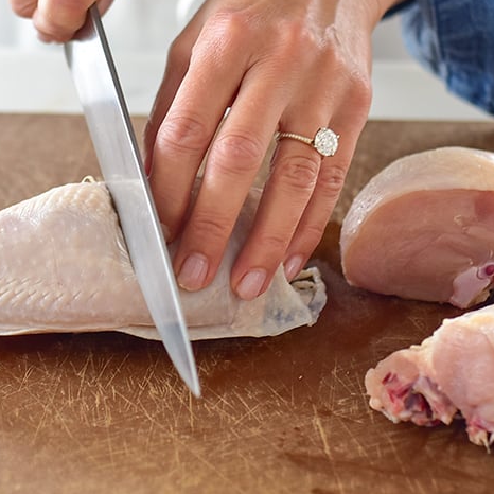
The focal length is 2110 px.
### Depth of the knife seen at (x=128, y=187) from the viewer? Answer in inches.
33.3 in

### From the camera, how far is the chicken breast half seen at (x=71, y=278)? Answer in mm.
840 mm

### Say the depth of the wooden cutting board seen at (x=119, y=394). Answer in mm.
814 mm

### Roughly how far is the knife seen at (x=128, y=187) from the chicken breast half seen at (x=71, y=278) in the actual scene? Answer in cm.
4.3 cm

